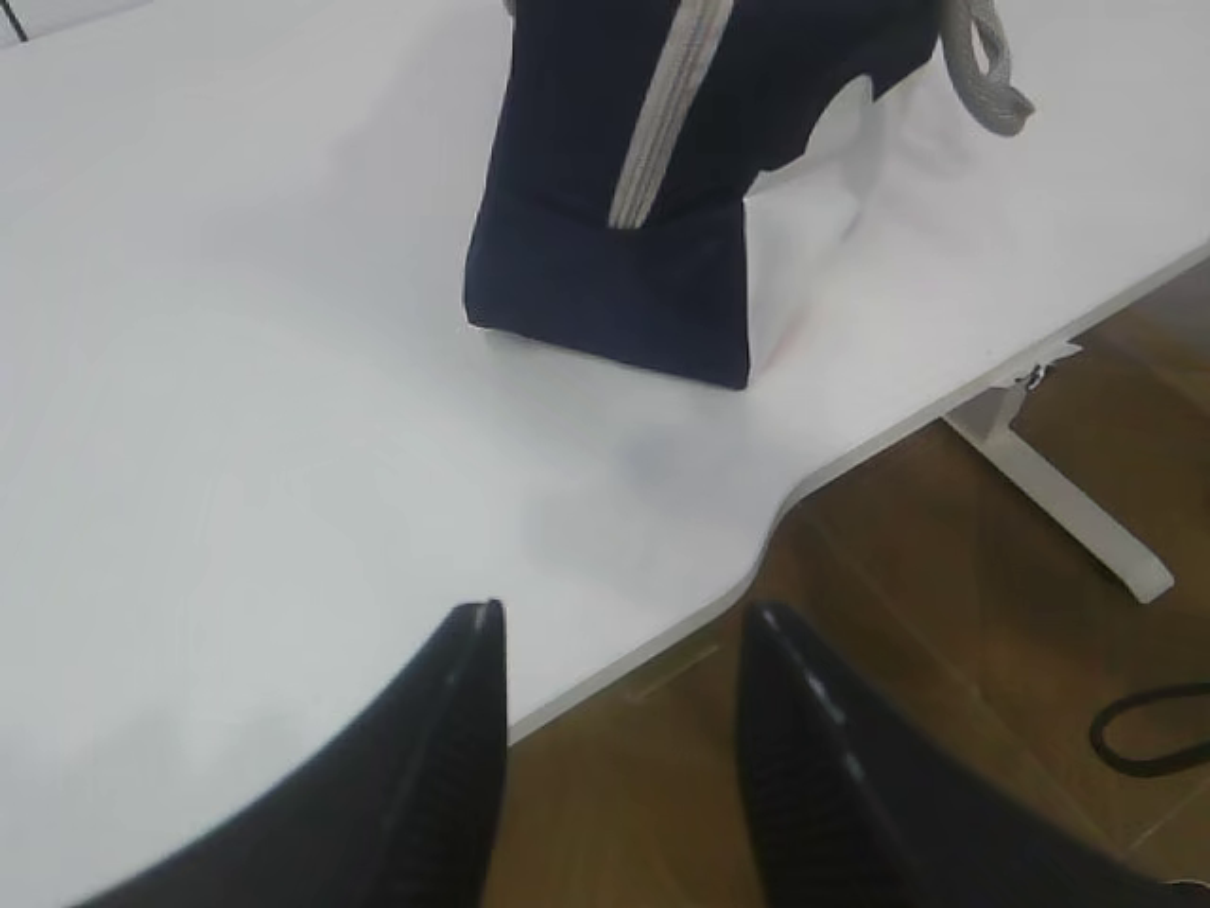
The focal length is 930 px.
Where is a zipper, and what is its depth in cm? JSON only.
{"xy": [632, 190], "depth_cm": 33.7}
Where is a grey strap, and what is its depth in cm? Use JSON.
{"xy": [993, 103], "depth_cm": 35.8}
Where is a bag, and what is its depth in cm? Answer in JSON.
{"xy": [649, 108], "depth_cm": 31.0}
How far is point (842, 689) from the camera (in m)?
0.093
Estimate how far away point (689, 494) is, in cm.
39.3
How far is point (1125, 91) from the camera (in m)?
0.546
